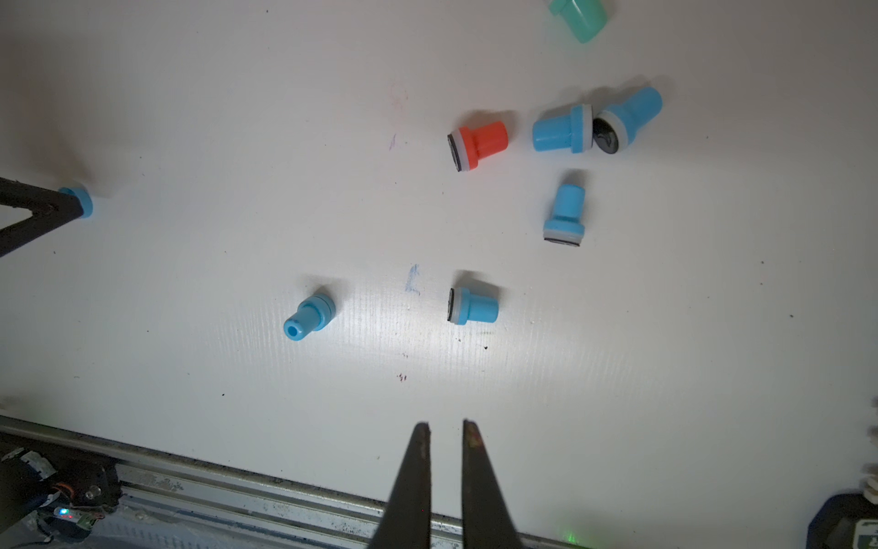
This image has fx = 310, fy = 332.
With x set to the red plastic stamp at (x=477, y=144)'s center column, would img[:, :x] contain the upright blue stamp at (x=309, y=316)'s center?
yes
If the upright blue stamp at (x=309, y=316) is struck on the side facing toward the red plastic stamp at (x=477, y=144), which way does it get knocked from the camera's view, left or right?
left
